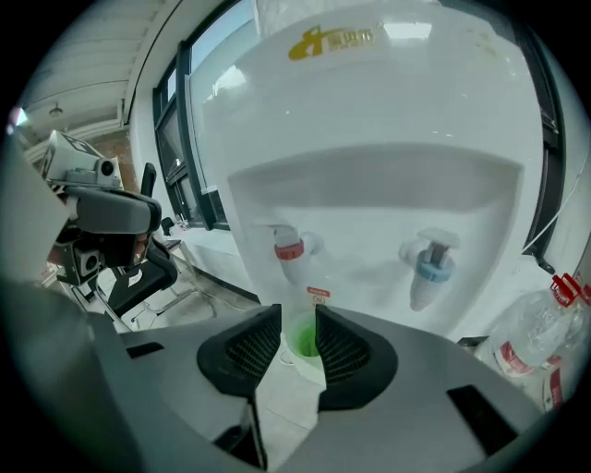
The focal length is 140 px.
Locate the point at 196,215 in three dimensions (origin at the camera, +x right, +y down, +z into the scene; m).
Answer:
(-1.387, -0.298, 1.655)

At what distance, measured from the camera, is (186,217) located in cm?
167.9

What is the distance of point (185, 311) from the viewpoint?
0.839m

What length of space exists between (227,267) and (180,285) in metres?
0.810

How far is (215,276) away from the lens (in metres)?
1.062

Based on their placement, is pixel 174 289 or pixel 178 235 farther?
pixel 178 235

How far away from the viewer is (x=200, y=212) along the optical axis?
1.209m

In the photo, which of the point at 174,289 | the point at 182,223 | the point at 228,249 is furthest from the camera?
the point at 182,223

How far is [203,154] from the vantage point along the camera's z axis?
101.2cm

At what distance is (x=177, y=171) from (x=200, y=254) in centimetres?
104.8

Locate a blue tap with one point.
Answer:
(429,268)

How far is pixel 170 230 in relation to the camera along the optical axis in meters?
1.426

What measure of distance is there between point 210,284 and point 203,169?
107.3 centimetres

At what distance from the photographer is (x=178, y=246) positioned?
42.21 inches

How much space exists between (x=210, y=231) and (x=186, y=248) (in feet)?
0.914

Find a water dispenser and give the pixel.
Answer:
(388, 119)

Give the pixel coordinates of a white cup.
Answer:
[301, 363]

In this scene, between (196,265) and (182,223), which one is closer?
(196,265)

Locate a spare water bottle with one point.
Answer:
(530, 346)

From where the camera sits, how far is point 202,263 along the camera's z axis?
1.087 metres

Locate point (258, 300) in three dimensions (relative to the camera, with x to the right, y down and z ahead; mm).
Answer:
(-268, 430, 882)
